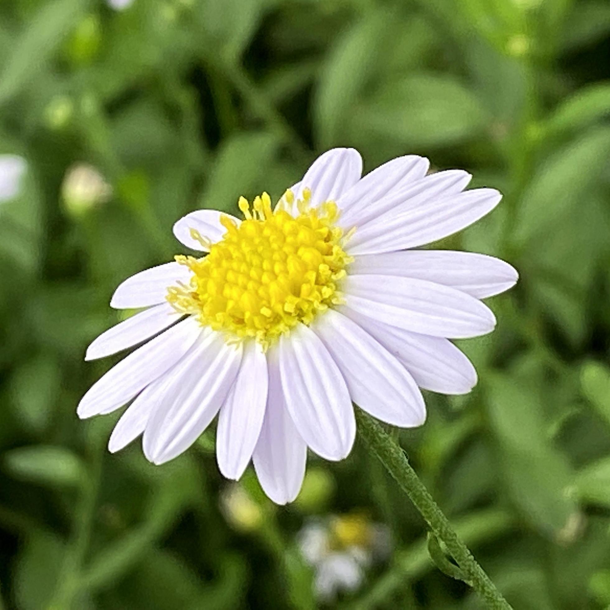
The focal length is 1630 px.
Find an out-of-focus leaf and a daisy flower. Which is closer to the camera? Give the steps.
Out-of-focus leaf: at (530, 455), depth ≈ 14.1 cm
Daisy flower: at (302, 320), depth ≈ 10.1 cm
Compare the depths: 10.1 < 14.1
Closer: daisy flower
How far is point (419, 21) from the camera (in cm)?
17.4
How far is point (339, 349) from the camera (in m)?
0.10
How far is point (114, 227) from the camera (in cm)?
17.9
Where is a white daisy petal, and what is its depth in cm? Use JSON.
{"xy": [442, 269], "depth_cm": 9.5}
